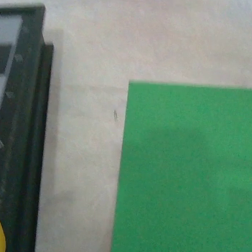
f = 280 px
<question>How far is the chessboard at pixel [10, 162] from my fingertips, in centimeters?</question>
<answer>About 9.2 centimeters</answer>
